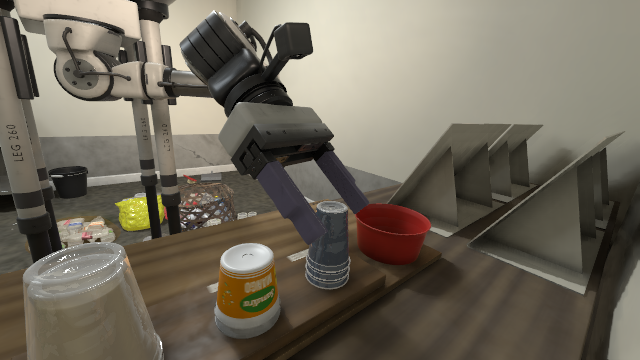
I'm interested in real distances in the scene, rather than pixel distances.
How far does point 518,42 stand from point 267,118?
58.51 inches

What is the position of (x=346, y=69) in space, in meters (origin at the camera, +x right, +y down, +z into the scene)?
(0.208, -0.869, 2.028)

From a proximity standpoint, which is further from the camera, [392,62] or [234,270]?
[392,62]

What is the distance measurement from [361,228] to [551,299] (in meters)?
0.329

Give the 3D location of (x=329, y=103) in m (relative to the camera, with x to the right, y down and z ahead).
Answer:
(0.082, -0.660, 2.228)

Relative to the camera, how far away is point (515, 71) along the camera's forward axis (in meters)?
1.218

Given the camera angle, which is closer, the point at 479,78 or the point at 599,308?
the point at 599,308

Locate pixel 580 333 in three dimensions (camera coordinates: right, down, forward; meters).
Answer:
(0.366, 0.216, 0.363)

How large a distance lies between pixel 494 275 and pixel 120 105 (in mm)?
3616

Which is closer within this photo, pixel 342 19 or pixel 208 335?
pixel 208 335

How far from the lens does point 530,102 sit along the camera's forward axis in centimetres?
119.0

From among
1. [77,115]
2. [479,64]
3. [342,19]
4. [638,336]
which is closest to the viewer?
[638,336]

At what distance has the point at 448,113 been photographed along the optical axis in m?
1.477

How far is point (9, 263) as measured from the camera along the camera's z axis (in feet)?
5.058

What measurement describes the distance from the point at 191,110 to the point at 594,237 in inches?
145.59

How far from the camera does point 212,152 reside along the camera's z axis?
361.7cm

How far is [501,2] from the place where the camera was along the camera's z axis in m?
1.225

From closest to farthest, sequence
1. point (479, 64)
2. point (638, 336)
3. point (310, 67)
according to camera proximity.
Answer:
point (638, 336)
point (479, 64)
point (310, 67)

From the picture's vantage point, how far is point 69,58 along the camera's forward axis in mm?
527

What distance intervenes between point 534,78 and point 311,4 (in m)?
1.838

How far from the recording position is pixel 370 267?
1.414 ft

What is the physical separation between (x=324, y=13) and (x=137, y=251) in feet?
7.476

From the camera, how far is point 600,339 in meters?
0.464
